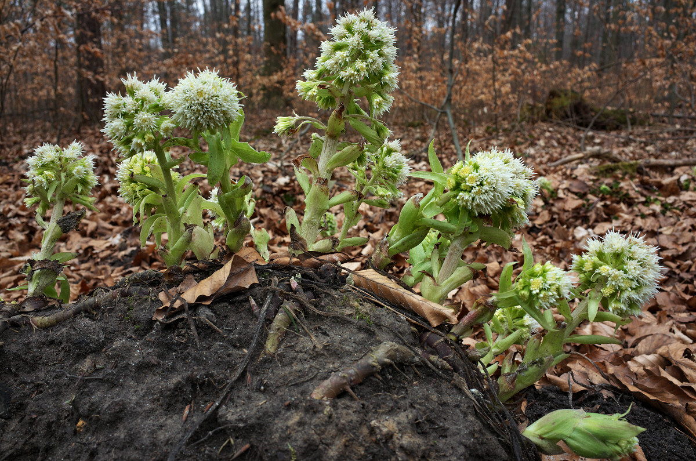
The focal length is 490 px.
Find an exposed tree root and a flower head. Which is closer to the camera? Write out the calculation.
Exposed tree root: pixel (365, 369), depth: about 29.2 cm
Flower head: pixel (355, 61), depth: about 36.5 cm
Compare the depths: 29.2 < 36.5
Answer: exposed tree root
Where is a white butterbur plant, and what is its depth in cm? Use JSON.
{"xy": [345, 103], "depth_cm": 38.9}
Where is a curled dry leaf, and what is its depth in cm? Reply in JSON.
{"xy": [216, 283], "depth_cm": 34.1}
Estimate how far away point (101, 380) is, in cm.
30.2
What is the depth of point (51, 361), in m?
0.319
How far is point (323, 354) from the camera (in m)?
0.303
